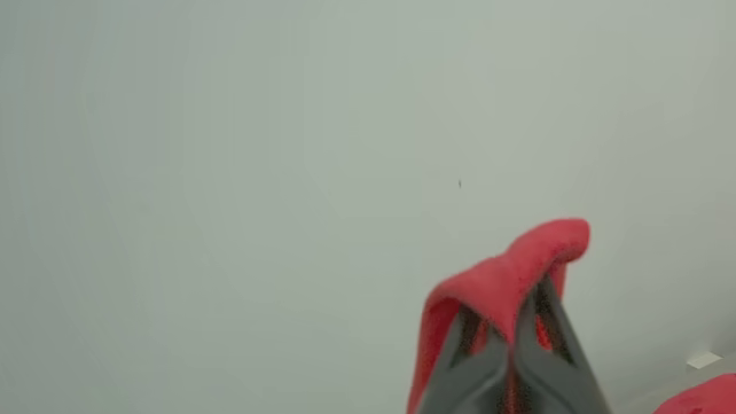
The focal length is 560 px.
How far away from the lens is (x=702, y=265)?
96.9 centimetres

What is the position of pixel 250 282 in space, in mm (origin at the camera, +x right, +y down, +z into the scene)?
(-124, 83, 647)

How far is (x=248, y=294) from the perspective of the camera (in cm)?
64.9

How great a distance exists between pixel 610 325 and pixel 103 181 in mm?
759

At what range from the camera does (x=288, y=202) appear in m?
0.647

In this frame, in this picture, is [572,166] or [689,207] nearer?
[572,166]

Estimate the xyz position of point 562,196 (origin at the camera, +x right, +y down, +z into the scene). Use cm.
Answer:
(28.7, -1.7, 79.8)

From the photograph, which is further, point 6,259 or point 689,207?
point 689,207

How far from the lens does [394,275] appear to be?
0.715 meters

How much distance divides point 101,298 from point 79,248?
5.3cm

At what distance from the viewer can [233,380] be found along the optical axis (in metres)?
0.658

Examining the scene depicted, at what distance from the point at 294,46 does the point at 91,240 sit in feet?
0.885

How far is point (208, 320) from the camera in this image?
636 mm

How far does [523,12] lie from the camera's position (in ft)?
2.338

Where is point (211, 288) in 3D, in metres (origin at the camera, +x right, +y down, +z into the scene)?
(-0.160, 0.087, 0.632)

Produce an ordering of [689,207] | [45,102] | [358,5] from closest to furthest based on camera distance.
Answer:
[45,102] → [358,5] → [689,207]

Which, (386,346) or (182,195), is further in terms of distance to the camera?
(386,346)

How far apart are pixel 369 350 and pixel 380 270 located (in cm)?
10.6

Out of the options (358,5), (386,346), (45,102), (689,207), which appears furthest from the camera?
(689,207)

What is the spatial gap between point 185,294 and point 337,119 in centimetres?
24.3

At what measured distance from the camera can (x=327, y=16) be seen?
0.624m

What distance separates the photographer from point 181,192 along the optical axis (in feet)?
1.981

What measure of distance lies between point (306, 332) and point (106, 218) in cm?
23.9
